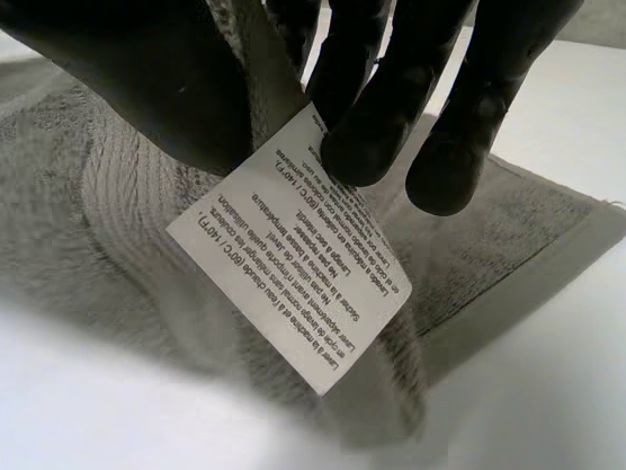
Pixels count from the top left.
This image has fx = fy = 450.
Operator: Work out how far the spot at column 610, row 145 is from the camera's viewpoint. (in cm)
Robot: About 40.9 cm
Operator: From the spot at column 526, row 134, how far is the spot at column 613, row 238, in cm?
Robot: About 15.5 cm
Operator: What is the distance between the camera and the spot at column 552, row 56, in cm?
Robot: About 55.9 cm
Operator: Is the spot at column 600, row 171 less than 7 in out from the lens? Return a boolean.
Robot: False
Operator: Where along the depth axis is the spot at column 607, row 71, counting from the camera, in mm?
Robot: About 520 mm
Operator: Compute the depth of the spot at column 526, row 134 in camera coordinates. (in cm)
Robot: About 43.4 cm
